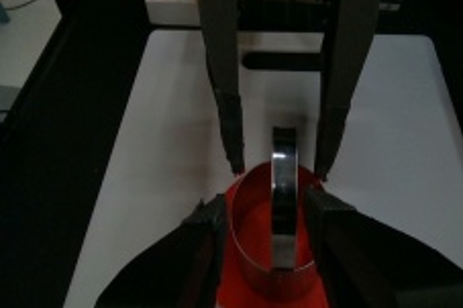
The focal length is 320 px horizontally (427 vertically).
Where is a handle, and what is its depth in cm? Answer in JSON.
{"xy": [280, 182], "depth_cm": 15.6}
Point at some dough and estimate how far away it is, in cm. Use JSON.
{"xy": [272, 306], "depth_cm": 19.3}
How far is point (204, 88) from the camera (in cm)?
29.0
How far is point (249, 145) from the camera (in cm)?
25.8
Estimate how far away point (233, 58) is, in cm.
17.2
